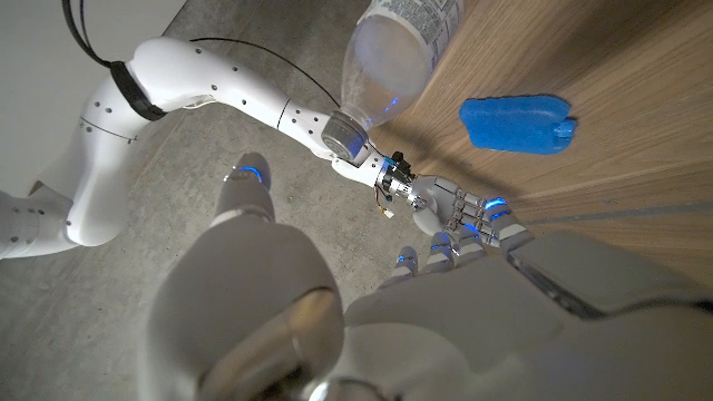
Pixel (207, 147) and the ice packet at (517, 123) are 101.4 cm apart.
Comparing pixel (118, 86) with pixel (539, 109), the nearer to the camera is pixel (539, 109).
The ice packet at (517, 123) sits 32.7 cm from the camera.
